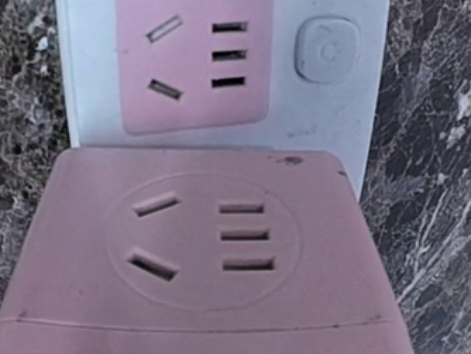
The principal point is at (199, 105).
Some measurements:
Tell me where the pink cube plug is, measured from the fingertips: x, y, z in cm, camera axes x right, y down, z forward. (0.1, -2.3, -2.9)
